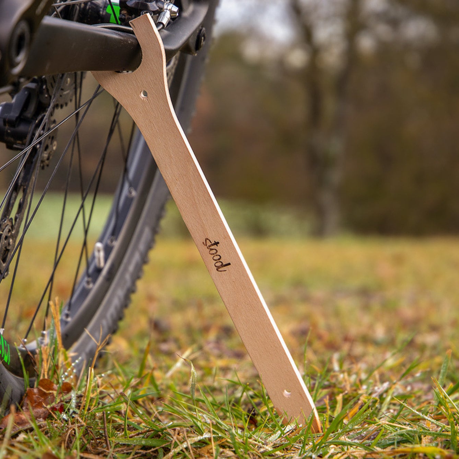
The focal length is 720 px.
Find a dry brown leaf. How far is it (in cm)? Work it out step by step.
Location: (37, 404)
Edges: (2, 428), (69, 382)
Size in the image = sqrt((69 - 2)^2 + (428 - 382)^2) = 81 px
Real size: about 6.8 cm
Distance from the camera = focal length * real size / size in the image = 720 * 6.8 / 81 = 60.4 cm
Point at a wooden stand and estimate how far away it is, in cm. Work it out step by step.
Location: (209, 221)
Edges: (133, 21), (315, 431)
Size in the image = sqrt((315 - 133)^2 + (431 - 21)^2) = 449 px
Real size: about 37.7 cm
Distance from the camera = focal length * real size / size in the image = 720 * 37.7 / 449 = 60.5 cm
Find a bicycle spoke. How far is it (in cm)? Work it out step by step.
Location: (76, 214)
Edges: (25, 336), (118, 105)
Size in the image = sqrt((118 - 25)^2 + (336 - 105)^2) = 249 px
Real size: about 25.0 cm
Distance from the camera = focal length * real size / size in the image = 720 * 25.0 / 249 = 72.3 cm
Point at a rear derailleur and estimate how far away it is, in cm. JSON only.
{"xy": [36, 152], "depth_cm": 61.0}
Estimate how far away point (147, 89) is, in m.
0.59
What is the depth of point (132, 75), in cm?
59.2
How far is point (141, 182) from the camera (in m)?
0.83
